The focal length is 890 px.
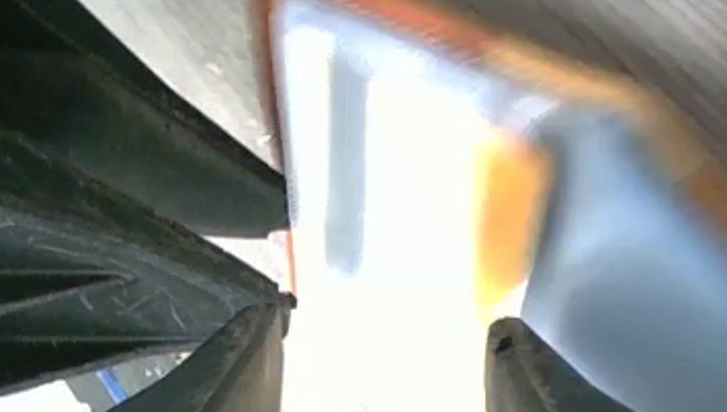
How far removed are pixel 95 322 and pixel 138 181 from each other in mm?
33

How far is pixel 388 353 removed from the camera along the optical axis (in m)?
0.209

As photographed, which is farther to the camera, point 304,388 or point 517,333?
point 304,388

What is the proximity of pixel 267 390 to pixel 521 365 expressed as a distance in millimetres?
41

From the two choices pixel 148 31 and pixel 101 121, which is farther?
pixel 148 31

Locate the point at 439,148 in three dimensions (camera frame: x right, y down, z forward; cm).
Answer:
(1.4, -1.0, 15.8)

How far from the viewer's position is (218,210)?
198 millimetres

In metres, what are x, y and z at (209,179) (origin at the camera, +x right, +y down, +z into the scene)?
(-0.033, -0.006, 0.191)

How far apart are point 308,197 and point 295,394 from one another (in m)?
0.088

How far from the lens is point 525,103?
0.141 m

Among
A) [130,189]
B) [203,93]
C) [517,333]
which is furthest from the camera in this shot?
[203,93]

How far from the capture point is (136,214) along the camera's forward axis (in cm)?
16.0

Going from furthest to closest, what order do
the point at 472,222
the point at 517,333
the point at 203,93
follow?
the point at 203,93 > the point at 472,222 > the point at 517,333

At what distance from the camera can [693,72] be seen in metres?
0.135

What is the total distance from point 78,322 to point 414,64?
83 millimetres

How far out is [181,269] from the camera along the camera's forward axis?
0.539 feet

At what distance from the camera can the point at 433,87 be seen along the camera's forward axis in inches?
5.94

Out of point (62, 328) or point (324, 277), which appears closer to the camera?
point (62, 328)

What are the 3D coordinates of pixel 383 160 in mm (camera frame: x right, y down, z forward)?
(4, -9, 170)

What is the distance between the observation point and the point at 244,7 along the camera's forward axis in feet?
0.709

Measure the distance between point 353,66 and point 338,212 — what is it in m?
0.038

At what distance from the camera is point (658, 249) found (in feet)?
0.454
